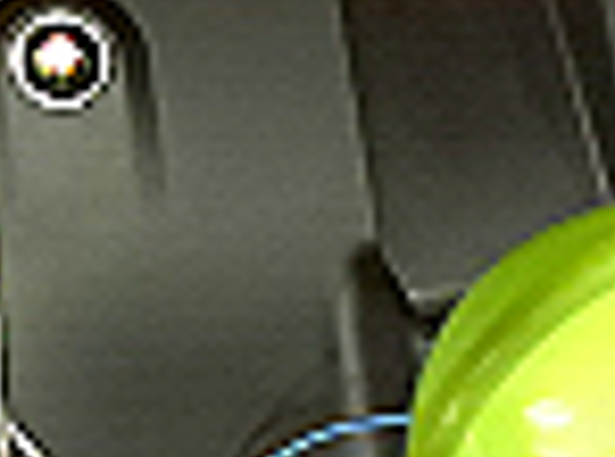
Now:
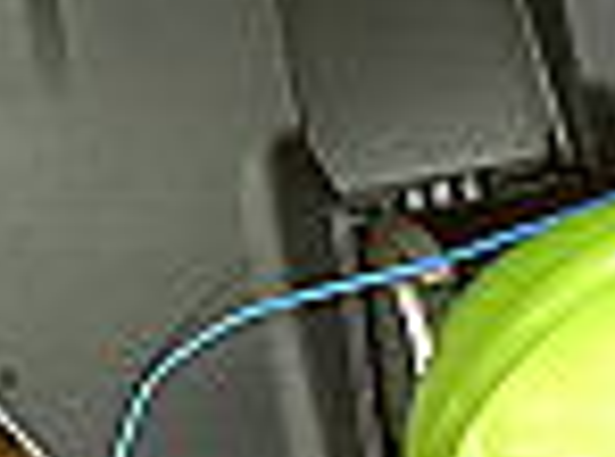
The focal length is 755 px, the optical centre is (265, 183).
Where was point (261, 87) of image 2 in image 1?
[345, 206]
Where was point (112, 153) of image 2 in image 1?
[203, 266]
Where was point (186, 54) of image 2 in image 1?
[276, 172]
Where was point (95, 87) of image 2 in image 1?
[189, 202]
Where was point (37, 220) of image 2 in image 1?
[130, 328]
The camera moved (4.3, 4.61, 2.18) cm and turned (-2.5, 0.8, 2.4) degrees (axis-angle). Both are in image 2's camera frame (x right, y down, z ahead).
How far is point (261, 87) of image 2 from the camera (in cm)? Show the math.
In image 1: (345, 206)
Lens distortion: small
With the camera's turn undone = (345, 206) rotated by (2.5, -0.8, -2.4) degrees = (335, 170)
Shift in y = 170 - 87 = 83 px
Pixels from centre = 170 - 183 = -13 px
Depth = (focal length * move down - pixels from centre * move ahead) / shift = (755 * 4.61 - (-13) * 2.18) / 83 = (3480.55 - (-28.34)) / 83 = 3508.89 / 83 = 42.3 cm
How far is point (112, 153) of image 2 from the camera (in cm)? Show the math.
In image 1: (203, 266)
Lens distortion: small
With the camera's turn undone = (203, 266) rotated by (2.5, -0.8, -2.4) degrees = (195, 236)
Shift in x = 195 - 112 = 83 px
Pixels from centre = 195 - 265 = -70 px
Depth = (focal length * move right - pixels from centre * move ahead) / shift = (755 * 4.3 - (-70) * 2.18) / 83 = (3246.5 - (-152.6)) / 83 = 3399.1 / 83 = 41.0 cm
